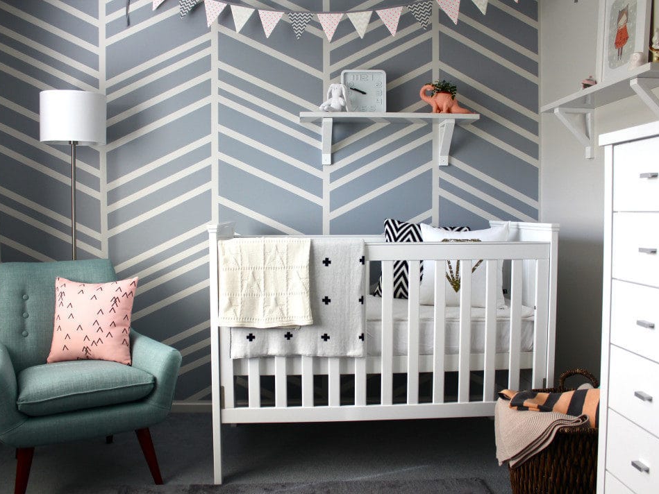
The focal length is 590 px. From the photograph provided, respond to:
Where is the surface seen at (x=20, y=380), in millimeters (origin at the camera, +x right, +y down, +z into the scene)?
(-1007, 436, 1914)

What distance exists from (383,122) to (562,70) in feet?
2.67

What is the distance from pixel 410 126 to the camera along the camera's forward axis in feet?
9.09

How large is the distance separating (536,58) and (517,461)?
75.7 inches

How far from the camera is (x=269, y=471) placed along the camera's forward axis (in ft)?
6.91

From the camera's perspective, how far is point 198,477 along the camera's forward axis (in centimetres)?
206

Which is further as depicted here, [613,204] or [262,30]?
[262,30]

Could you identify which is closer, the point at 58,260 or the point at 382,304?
the point at 382,304

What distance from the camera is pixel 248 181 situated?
271 cm

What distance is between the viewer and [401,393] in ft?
9.35

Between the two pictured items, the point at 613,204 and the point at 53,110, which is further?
the point at 53,110

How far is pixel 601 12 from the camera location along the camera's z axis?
2231mm

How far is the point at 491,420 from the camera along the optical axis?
260 cm

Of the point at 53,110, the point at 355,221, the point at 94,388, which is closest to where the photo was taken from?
the point at 94,388

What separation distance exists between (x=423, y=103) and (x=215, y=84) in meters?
0.97

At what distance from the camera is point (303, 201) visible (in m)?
2.74

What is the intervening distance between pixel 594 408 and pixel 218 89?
1.99 metres

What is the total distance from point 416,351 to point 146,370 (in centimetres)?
93

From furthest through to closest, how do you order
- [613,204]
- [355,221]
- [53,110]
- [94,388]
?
[355,221] → [53,110] → [94,388] → [613,204]

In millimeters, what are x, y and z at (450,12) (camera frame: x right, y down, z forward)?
(521, -1014, 2541)

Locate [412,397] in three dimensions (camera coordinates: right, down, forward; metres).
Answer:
(0.29, 0.53, 2.08)

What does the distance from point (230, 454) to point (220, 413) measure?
0.33 metres

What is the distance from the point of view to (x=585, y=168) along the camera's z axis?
2450mm
